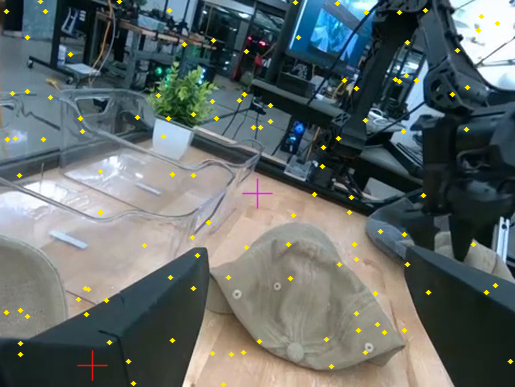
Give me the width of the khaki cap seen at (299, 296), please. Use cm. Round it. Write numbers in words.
Fourteen centimetres
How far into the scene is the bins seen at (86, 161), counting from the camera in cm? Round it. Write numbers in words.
Forty-nine centimetres
